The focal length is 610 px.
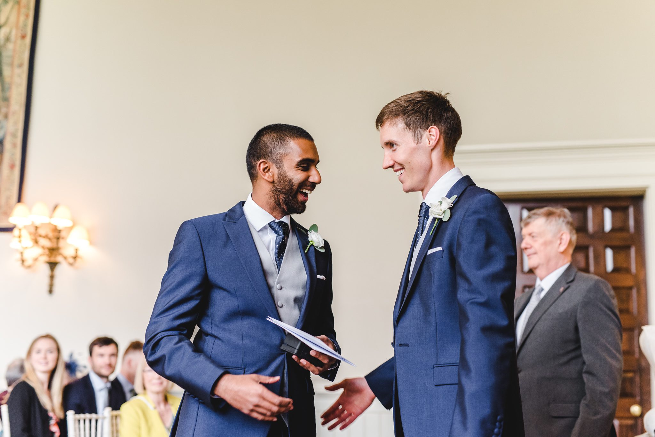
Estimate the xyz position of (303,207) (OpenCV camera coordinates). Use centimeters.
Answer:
(-9, -4, 233)

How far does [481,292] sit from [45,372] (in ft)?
13.1

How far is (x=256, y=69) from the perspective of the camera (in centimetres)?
493

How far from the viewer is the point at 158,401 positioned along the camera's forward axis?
4176mm

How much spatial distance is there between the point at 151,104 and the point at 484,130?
2.70 meters

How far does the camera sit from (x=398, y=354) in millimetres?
1860

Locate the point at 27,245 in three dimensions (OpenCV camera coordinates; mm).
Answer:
(-2446, 217, 4945)

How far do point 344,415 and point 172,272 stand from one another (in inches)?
36.4

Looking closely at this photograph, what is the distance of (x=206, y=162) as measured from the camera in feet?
16.0

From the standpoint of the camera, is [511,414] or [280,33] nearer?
[511,414]

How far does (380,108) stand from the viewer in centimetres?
476

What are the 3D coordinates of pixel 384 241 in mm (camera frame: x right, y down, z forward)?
(429, 173, 4547)

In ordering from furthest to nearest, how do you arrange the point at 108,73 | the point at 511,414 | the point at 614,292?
the point at 108,73
the point at 614,292
the point at 511,414

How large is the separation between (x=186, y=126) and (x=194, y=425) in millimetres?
3441

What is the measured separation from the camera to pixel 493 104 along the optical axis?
4.55m

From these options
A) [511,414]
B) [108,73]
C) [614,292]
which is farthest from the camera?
[108,73]

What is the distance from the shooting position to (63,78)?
5223mm

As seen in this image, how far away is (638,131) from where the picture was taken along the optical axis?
14.3ft

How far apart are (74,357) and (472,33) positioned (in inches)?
159

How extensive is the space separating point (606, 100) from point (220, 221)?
343cm

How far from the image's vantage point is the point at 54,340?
4.62 meters

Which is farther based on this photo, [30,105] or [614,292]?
[30,105]

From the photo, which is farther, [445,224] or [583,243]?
[583,243]
